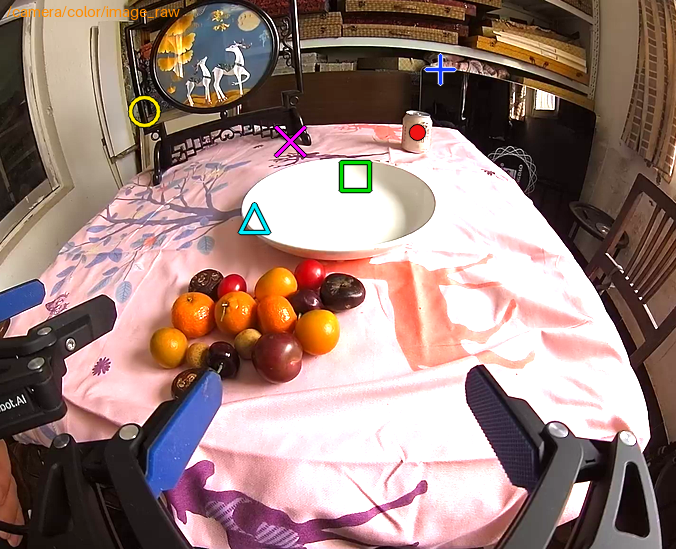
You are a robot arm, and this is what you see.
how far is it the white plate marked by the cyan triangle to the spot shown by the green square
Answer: 18.9 centimeters
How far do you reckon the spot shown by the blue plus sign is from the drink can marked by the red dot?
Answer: 76.5 centimeters
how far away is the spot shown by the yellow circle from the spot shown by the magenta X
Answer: 38.5 centimeters
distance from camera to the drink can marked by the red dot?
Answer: 55.5 centimeters
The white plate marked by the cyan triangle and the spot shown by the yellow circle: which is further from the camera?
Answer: the spot shown by the yellow circle
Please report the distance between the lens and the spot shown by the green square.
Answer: 45.4 centimeters
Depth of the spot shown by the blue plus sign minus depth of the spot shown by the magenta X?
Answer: 29.6 centimeters
